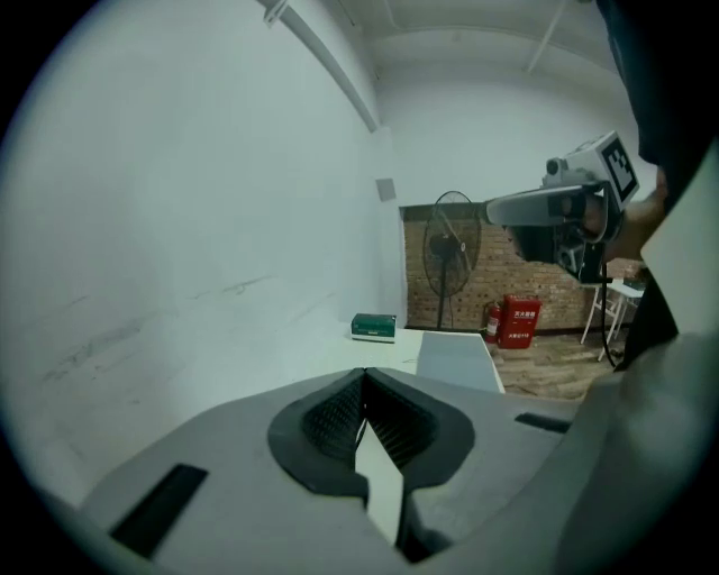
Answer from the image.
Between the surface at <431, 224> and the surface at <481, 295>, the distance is 91 centimeters.
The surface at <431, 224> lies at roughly 156 centimeters from the camera.
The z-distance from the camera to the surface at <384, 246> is 159 centimeters.
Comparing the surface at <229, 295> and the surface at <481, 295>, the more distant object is the surface at <481, 295>.
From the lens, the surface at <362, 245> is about 107 centimeters away.
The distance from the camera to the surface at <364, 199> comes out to 110 centimeters.
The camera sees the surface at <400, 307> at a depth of 171 centimeters.
